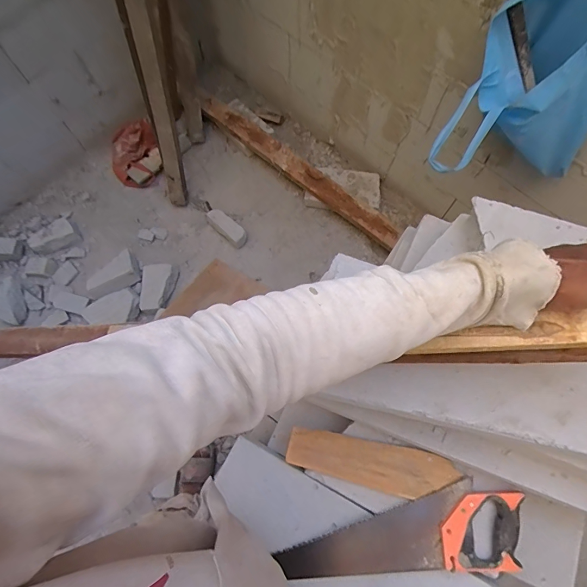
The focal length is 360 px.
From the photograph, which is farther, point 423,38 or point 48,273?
point 48,273

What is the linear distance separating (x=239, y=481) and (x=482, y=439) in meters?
0.430

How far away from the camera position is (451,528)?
60.3 centimetres

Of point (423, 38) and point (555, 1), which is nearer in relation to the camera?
point (555, 1)

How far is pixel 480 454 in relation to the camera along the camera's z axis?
599 millimetres

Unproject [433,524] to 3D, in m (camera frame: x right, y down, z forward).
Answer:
(0.235, 0.386, 0.610)

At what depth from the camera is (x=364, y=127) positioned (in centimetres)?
155.8

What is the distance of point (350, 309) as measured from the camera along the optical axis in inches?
11.03

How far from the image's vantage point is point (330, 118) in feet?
5.558

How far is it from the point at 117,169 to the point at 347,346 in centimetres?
179.7

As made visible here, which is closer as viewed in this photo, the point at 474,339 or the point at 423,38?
the point at 474,339

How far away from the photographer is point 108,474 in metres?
0.188

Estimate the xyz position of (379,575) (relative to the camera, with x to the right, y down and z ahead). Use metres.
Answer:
(0.146, 0.479, 0.618)

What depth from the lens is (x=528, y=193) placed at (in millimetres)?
1183

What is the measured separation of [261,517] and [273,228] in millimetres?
1205

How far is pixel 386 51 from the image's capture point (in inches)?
48.56

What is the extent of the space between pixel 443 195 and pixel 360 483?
1212mm

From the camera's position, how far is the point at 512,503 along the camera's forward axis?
1.985 ft

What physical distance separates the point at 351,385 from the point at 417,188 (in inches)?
49.85

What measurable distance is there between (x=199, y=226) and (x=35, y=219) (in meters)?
0.723

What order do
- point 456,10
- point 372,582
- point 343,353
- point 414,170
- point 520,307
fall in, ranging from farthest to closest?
point 414,170
point 456,10
point 372,582
point 520,307
point 343,353

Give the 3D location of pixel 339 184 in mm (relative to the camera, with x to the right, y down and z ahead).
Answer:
(200, -475, 1588)

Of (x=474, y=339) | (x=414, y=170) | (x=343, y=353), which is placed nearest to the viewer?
(x=343, y=353)
